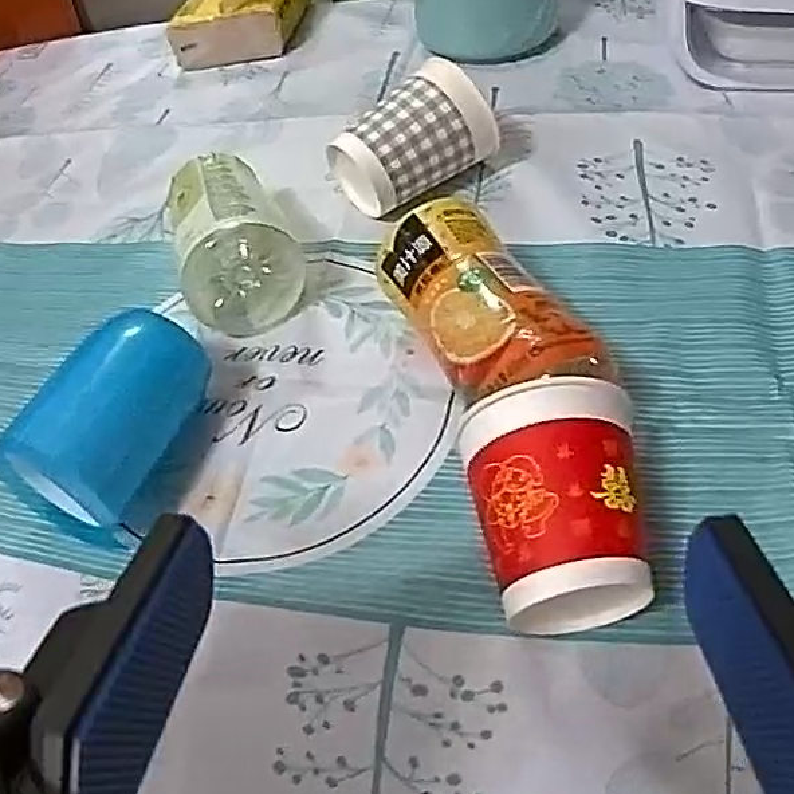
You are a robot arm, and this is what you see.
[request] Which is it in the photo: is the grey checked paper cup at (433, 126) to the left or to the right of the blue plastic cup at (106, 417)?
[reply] right
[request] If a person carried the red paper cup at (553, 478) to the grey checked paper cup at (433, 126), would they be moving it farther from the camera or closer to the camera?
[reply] farther
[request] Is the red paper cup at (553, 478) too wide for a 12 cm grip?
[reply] no
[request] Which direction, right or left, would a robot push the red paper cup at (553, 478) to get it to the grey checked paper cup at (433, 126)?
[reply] left
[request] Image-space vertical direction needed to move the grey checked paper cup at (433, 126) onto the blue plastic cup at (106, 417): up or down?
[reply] down
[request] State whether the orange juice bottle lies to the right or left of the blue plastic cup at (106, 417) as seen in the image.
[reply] right
